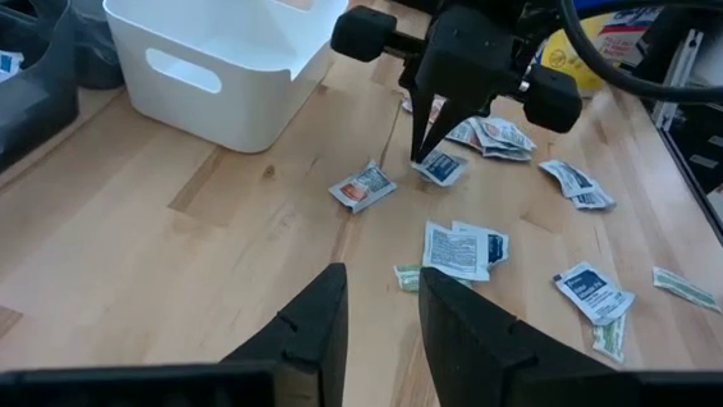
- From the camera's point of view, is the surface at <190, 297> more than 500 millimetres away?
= nope
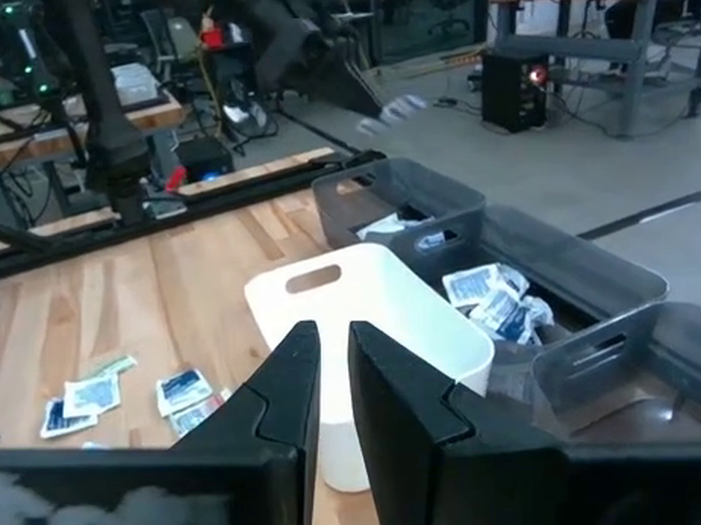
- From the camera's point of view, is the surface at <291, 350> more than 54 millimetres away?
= yep
